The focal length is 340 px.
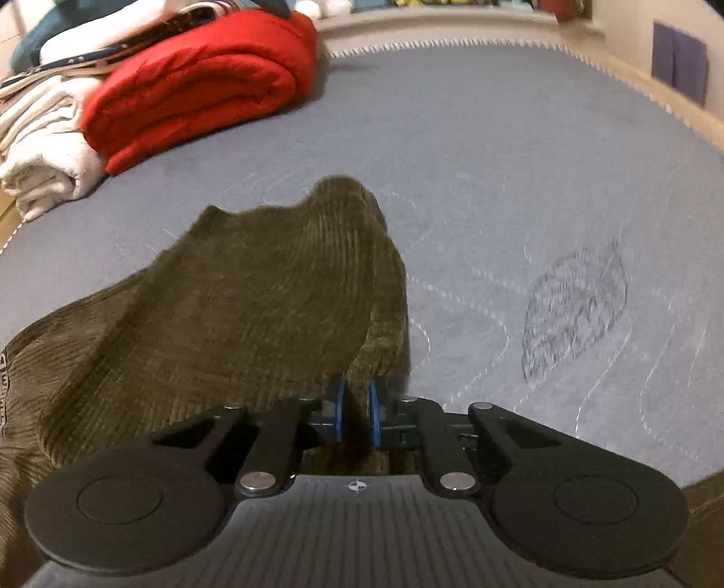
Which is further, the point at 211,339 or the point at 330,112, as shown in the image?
the point at 330,112

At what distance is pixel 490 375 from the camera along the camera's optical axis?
187 mm

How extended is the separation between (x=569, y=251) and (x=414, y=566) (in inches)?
10.40

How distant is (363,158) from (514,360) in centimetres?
29.9

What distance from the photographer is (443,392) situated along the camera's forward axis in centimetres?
18.6

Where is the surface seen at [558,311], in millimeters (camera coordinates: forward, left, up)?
(202, -134, -6)

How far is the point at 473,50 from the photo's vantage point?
77.2 centimetres

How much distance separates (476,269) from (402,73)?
64.5cm

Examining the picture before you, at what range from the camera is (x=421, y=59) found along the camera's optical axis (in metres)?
0.733

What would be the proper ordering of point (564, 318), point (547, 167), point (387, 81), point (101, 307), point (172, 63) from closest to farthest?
point (564, 318)
point (101, 307)
point (547, 167)
point (172, 63)
point (387, 81)

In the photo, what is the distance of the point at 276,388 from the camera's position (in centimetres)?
16.8

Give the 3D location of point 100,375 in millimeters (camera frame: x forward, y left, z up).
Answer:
(184, 185, -51)

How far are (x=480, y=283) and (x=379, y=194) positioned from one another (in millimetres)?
150

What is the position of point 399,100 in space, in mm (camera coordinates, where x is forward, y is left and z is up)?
(511, -66, 351)

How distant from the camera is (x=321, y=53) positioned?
2.969ft

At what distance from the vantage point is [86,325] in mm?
244

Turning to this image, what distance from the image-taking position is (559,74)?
560 mm

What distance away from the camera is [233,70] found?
491 mm

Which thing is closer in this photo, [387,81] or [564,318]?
[564,318]

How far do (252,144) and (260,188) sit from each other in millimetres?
182

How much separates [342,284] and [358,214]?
63 mm

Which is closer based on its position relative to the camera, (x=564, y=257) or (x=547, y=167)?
(x=564, y=257)

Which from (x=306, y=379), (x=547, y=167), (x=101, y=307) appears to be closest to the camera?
(x=306, y=379)
